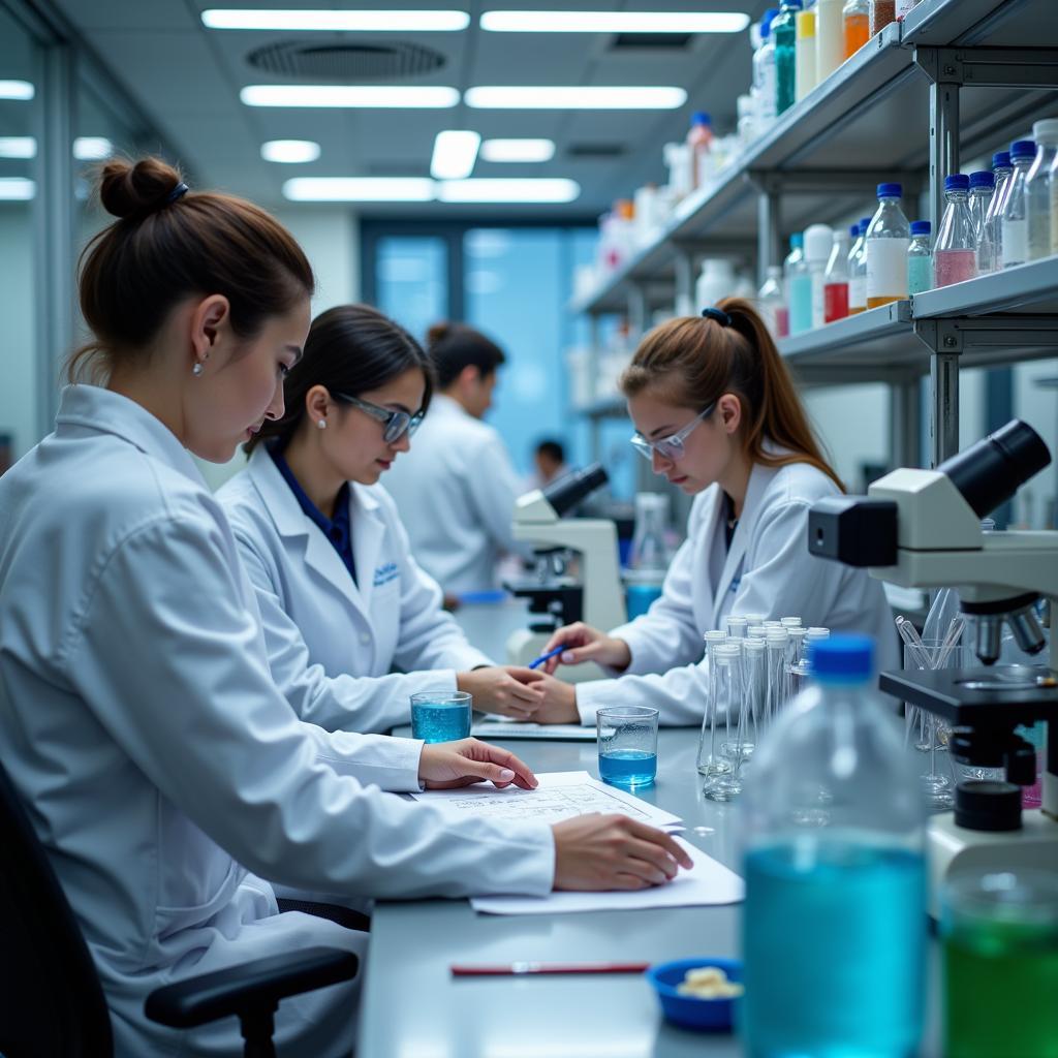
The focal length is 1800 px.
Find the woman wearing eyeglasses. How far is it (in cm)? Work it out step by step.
Position in the image: (351, 536)
Endpoints: (316, 317), (390, 727)
Apparent span = √((390 − 316)² + (727 − 317)²) = 417 px
Real span ≈ 59.3 cm
Distance from the camera = focal length × real span ÷ apparent span = 1800 × 59.3 ÷ 417 = 256.0 cm
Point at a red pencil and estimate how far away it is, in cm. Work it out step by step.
Position in the image: (547, 969)
Endpoints: (452, 971), (649, 965)
Apparent span = √((649 − 452)² + (971 − 965)²) = 197 px
Real span ≈ 16.6 cm
Distance from the camera = focal length × real span ÷ apparent span = 1800 × 16.6 ÷ 197 = 151.7 cm
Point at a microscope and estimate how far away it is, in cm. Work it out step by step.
Position in the image: (995, 598)
Endpoints: (939, 467), (1012, 869)
Apparent span = √((1012 − 939)² + (869 − 467)²) = 409 px
Real span ≈ 36.6 cm
Distance from the camera = focal length × real span ÷ apparent span = 1800 × 36.6 ÷ 409 = 161.1 cm
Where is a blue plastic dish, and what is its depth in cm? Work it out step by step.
Position in the image: (692, 1003)
Endpoints: (647, 972), (734, 1013)
Apparent span = √((734 − 647)² + (1013 − 972)²) = 96 px
Real span ≈ 7.5 cm
Distance from the camera = focal length × real span ÷ apparent span = 1800 × 7.5 ÷ 96 = 140.6 cm
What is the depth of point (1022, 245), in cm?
191.9
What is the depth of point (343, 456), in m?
2.572
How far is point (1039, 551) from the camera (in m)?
1.614
